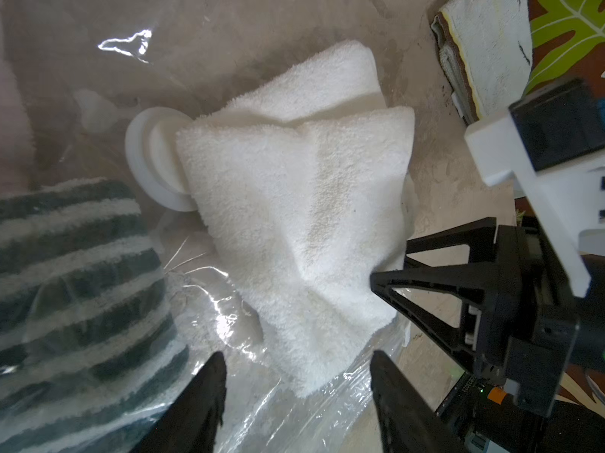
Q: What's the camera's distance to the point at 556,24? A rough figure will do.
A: 40 centimetres
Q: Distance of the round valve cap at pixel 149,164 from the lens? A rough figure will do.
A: 13 centimetres
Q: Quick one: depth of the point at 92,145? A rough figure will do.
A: 13 centimetres
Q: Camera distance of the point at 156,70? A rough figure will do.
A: 15 centimetres
